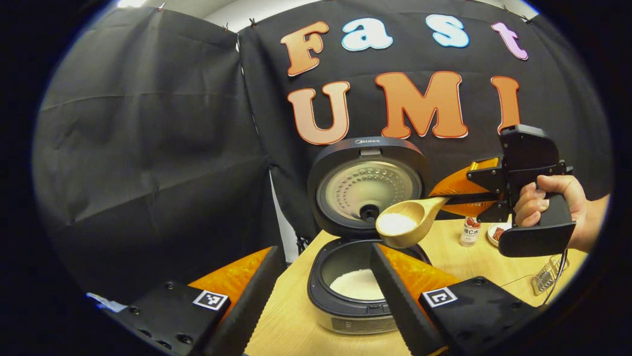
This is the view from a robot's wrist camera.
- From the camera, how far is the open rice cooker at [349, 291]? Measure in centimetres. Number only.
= 36.5
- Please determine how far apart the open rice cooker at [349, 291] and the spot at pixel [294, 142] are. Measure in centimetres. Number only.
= 83.6
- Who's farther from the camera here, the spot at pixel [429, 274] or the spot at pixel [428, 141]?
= spot at pixel [428, 141]
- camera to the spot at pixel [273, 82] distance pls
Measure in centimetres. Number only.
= 93.0
